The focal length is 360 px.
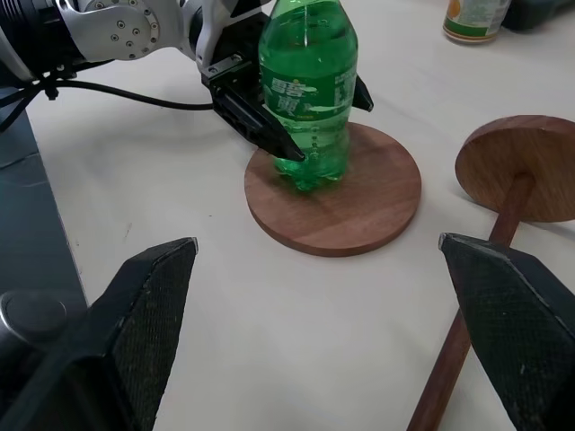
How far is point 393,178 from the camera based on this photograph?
0.939 ft

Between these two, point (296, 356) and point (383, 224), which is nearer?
point (296, 356)

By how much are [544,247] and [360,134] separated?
0.17 meters

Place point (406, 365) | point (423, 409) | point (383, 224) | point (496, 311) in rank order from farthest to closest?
point (383, 224)
point (406, 365)
point (423, 409)
point (496, 311)

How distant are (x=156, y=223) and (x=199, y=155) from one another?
3.08 inches

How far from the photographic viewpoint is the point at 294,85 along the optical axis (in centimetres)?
20.6

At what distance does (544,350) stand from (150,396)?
72 millimetres

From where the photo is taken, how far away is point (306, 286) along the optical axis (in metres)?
0.24

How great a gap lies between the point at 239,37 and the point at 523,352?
24.6cm

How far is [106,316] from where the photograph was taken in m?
0.06

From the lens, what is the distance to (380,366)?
0.21 meters

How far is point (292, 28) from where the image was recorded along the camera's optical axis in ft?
0.63

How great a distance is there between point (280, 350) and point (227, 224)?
0.343ft

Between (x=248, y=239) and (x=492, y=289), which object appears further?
(x=248, y=239)

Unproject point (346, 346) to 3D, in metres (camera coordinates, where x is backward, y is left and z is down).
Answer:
(-0.217, -0.039, 0.080)

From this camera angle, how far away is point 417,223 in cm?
26.9

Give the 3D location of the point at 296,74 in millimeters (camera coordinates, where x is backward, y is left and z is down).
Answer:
(-201, -8, -80)

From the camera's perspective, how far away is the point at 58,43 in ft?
0.87

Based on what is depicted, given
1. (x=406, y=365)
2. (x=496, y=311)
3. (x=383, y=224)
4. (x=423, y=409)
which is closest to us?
(x=496, y=311)

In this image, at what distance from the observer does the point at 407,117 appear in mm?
348

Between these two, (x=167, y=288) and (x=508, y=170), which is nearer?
(x=167, y=288)

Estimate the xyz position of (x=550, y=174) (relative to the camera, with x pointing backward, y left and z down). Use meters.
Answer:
(-0.222, -0.168, -0.026)

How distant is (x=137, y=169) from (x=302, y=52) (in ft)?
0.64
